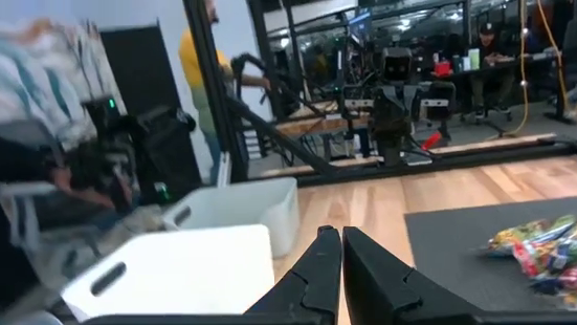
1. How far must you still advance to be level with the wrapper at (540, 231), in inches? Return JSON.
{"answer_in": 10.2}
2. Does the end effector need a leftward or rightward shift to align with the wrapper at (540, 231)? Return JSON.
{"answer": "right"}
